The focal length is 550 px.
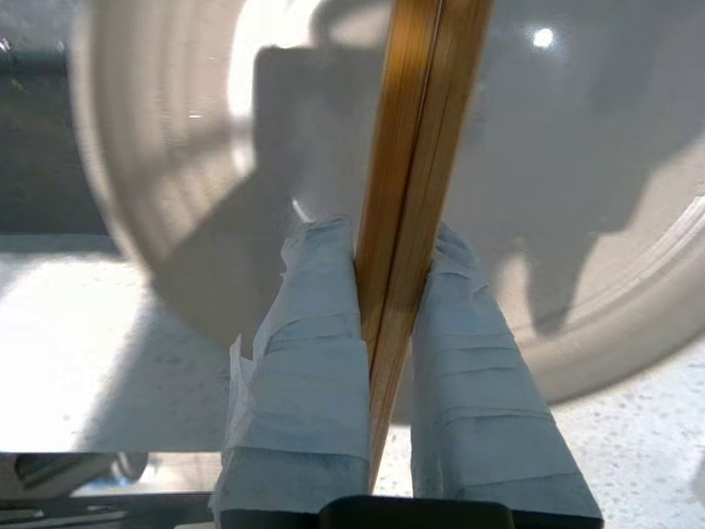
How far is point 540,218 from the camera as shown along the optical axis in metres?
0.183

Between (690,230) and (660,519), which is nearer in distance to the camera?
(690,230)

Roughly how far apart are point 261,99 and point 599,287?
0.421 ft

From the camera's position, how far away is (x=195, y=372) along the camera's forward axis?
216 millimetres

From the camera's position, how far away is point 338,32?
6.01 inches

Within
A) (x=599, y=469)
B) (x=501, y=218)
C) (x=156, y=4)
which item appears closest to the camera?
(x=156, y=4)

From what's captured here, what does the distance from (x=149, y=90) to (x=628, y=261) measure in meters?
0.158

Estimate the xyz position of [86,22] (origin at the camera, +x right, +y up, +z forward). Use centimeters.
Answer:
(-6.0, 5.5, 12.0)

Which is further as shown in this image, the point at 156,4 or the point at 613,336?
the point at 613,336

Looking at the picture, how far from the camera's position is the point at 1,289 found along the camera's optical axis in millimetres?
195

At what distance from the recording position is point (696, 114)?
165mm

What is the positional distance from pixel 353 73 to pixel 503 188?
0.061 metres

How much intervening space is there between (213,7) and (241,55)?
0.047ft

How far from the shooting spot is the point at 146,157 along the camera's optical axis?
0.485 ft

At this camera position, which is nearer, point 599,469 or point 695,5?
point 695,5

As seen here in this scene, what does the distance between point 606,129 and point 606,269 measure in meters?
0.047

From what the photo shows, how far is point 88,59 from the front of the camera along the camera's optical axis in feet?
0.404

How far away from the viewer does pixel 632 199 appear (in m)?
0.178

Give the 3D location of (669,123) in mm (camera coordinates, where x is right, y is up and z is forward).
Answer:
(95, 42, 168)

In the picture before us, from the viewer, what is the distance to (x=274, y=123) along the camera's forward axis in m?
0.163

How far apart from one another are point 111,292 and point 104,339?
2.3cm

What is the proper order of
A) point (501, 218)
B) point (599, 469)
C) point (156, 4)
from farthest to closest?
point (599, 469)
point (501, 218)
point (156, 4)

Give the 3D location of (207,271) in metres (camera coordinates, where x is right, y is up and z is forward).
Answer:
(-0.045, -0.002, 0.168)
